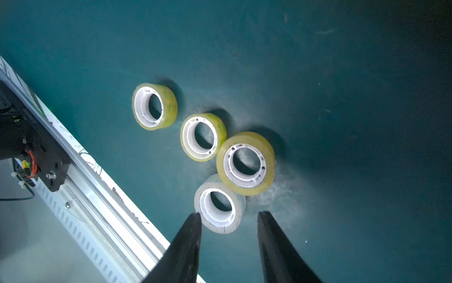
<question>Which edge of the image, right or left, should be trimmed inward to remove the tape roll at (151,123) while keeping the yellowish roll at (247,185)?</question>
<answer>left</answer>
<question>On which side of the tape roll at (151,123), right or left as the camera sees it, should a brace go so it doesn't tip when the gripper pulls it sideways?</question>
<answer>right</answer>
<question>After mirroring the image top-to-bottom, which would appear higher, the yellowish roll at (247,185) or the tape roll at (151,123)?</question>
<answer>the yellowish roll</answer>
